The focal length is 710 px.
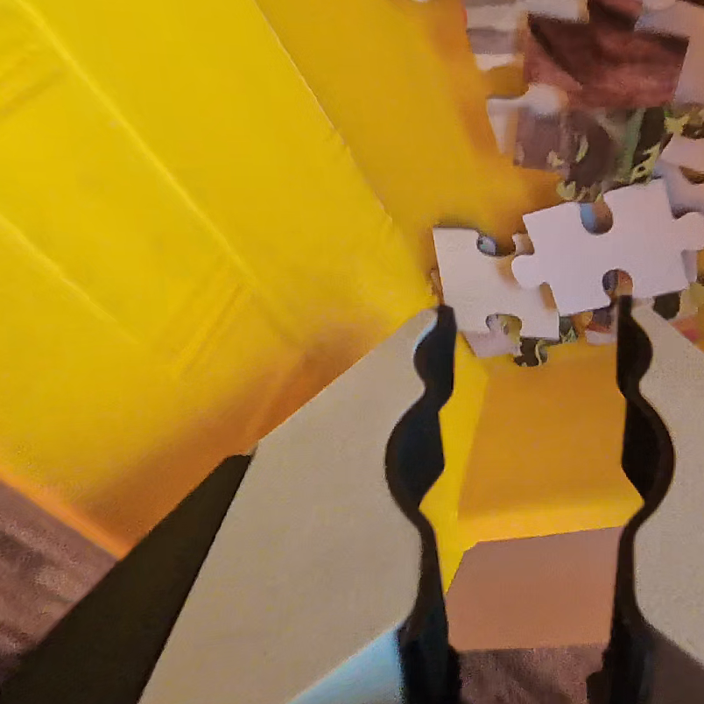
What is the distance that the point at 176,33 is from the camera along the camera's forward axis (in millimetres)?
142

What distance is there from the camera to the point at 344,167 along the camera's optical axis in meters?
0.173

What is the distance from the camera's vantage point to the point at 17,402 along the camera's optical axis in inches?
4.47

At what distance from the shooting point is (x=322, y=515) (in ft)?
0.289

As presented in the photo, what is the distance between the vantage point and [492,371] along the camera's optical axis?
21.4cm

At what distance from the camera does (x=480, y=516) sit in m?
0.184

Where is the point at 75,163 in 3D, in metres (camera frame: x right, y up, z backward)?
(-0.038, 0.029, -0.125)

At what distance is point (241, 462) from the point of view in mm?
100

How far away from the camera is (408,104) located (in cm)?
16.1

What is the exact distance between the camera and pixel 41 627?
108.60 inches
